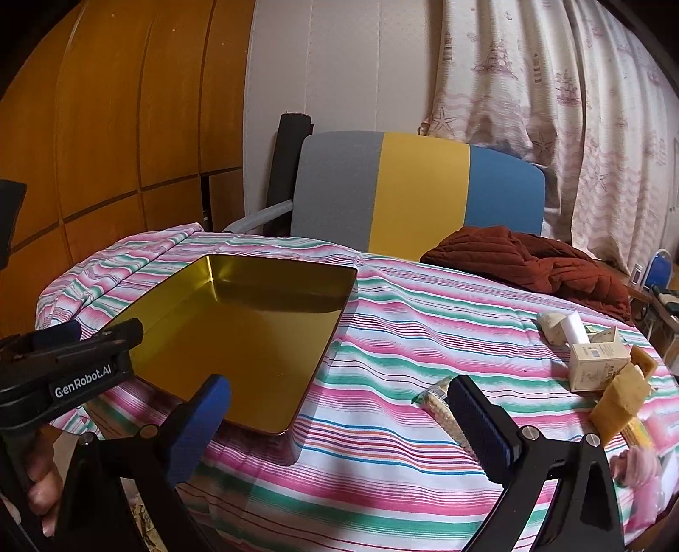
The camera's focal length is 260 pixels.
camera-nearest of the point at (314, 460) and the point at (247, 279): point at (314, 460)
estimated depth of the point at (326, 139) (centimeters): 102.9
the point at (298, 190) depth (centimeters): 110.7
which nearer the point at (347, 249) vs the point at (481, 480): point at (481, 480)
